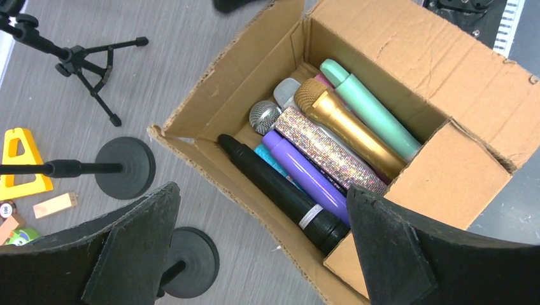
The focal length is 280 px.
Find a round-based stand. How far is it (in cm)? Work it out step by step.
Location: (126, 150)
Endpoints: (125, 137), (125, 199)
Span in pixels = 199 - 137 = 62 px
Physical span ~ 10.5 cm
Distance = focal length * physical span / span in pixels = 280 * 10.5 / 62 = 47.4 cm
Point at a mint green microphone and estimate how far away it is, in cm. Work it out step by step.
Location: (358, 98)
Endpoints: (359, 118), (378, 100)
Span in pixels = sqrt((378 - 359)**2 + (118 - 100)**2) = 26 px
Physical span ~ 3.3 cm
Distance = focal length * physical span / span in pixels = 280 * 3.3 / 26 = 35.5 cm
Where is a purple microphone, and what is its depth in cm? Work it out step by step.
Location: (306, 175)
Endpoints: (301, 186), (318, 170)
Span in pixels = sqrt((318 - 301)**2 + (186 - 170)**2) = 23 px
Physical span ~ 3.0 cm
Distance = focal length * physical span / span in pixels = 280 * 3.0 / 23 = 36.5 cm
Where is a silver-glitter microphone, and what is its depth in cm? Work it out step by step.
Location: (265, 112)
Endpoints: (255, 130), (271, 101)
Span in pixels = sqrt((271 - 255)**2 + (130 - 101)**2) = 33 px
Physical span ~ 4.7 cm
Distance = focal length * physical span / span in pixels = 280 * 4.7 / 33 = 39.9 cm
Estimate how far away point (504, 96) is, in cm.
29.4
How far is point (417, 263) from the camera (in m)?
0.081
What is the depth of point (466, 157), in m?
0.273
